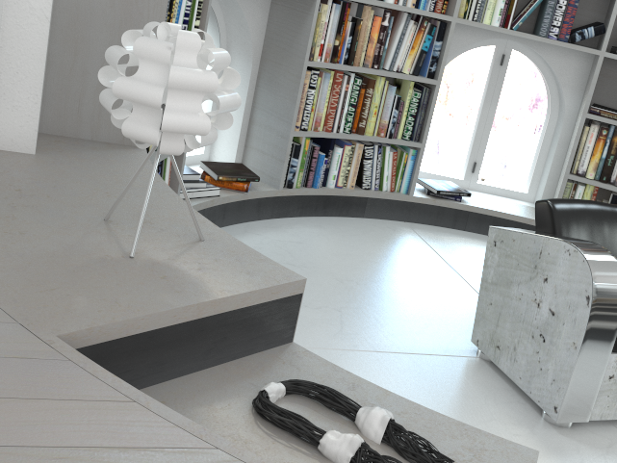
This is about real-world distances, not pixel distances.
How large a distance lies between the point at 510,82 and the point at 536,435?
29.8 metres

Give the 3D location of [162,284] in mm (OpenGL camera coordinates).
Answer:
(-318, -115, -1894)

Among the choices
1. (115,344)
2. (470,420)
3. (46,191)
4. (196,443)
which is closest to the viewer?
(196,443)

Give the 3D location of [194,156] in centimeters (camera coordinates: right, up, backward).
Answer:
(-64, 43, -492)

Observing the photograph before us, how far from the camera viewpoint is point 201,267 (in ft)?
6.68

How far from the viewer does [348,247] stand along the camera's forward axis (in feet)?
15.2

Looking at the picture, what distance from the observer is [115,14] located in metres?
2.81

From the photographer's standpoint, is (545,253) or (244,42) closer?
(545,253)

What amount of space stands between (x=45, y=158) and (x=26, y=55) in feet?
1.00

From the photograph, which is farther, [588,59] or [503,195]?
[503,195]

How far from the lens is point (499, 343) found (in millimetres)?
3433

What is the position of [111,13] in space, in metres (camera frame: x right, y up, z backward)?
(-0.63, 0.70, -2.81)

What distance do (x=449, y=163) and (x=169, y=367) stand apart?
3080 centimetres

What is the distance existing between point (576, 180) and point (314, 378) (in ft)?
12.1

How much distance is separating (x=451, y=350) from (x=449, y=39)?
85.1 inches

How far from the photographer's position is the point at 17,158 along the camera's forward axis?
2566 millimetres

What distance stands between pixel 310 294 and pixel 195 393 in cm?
207

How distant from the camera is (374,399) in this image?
1944 mm

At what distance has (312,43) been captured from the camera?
457 centimetres

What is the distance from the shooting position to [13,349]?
4.94 ft

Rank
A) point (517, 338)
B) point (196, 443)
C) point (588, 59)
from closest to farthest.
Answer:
point (196, 443) → point (517, 338) → point (588, 59)

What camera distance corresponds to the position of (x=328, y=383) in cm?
198

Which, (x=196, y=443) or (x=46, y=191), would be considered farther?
(x=46, y=191)
